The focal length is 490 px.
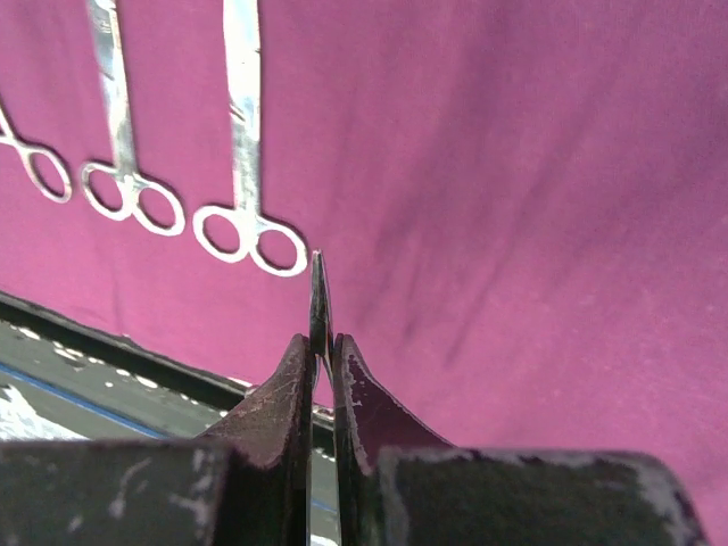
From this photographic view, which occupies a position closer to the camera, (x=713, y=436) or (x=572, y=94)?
(x=572, y=94)

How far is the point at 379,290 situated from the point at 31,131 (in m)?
0.169

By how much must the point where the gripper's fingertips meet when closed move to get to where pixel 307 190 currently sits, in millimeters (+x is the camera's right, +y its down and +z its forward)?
(-10, -53, 39)

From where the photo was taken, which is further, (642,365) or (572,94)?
(642,365)

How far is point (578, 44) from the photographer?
133mm

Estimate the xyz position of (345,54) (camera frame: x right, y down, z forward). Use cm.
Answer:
(-0.6, -6.8, 15.2)

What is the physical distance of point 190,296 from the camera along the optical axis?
247mm

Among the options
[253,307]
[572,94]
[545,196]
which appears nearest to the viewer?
[572,94]

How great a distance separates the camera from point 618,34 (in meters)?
0.129

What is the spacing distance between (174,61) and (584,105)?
135 mm

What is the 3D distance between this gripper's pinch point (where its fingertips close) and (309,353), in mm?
23

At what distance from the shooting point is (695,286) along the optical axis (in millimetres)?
166

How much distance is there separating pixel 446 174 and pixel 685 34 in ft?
0.236

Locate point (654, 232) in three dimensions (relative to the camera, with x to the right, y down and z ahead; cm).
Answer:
(9.2, -1.3, 15.9)

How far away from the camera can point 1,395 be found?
1.290 feet

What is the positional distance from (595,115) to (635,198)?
0.030 meters

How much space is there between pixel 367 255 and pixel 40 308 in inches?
9.80

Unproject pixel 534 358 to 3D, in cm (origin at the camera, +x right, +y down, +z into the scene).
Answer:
(7.0, 3.6, 20.6)

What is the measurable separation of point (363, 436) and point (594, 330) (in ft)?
0.469

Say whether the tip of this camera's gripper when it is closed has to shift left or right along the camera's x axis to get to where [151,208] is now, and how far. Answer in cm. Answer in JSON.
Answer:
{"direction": "left", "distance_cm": 8.5}

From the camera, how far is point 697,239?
157 mm

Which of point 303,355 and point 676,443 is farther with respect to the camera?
point 676,443

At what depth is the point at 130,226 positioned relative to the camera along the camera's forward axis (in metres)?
0.228

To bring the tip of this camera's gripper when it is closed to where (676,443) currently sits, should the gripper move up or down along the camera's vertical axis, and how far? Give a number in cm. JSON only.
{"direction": "down", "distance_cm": 5.1}

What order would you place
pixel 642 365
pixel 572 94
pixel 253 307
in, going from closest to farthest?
1. pixel 572 94
2. pixel 642 365
3. pixel 253 307

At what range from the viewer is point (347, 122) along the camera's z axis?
0.543ft

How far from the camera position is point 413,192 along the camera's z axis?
0.575 ft
